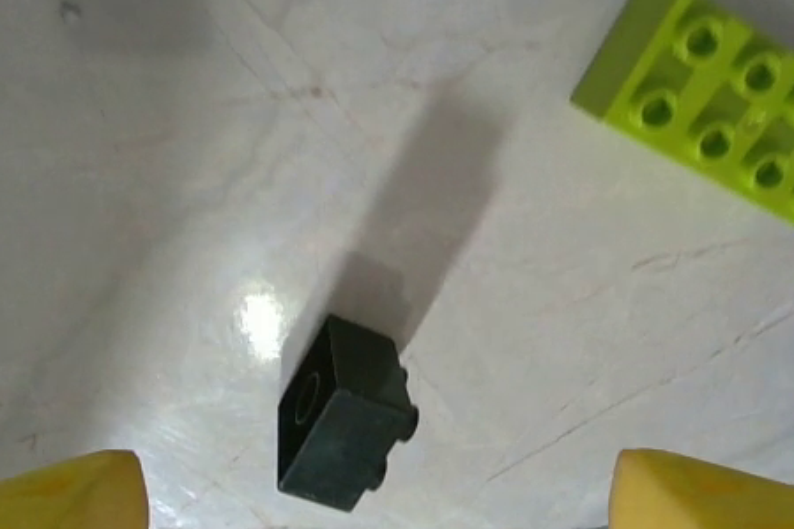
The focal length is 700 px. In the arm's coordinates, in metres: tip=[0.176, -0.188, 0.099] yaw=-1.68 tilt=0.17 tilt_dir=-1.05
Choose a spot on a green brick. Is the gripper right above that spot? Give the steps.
Green brick: pixel (683, 76)
Going straight down, the gripper lands at: (327, 250)
Error right in the image ≈ 0.074 m
Error up in the image ≈ 0.043 m
Image right, in the arm's axes = (cos(yaw), sin(yaw)) = (cos(-1.68), sin(-1.68)) = (-0.109, -0.994)
Image up, in the arm's axes = (-sin(yaw), cos(yaw)) = (0.994, -0.109)
Move = error right * image right + error up * image up = 0.074 * (-0.109, -0.994) + 0.043 * (0.994, -0.109) = (0.035, -0.078) m
Goal = tip + move = (0.176, -0.188) + (0.035, -0.078) = (0.211, -0.266) m
Length of the move = sqrt(0.035^2 + (-0.078)^2) = 0.085 m
Lined up (within 0.02 m)? 0.085 >= 0.02, so no
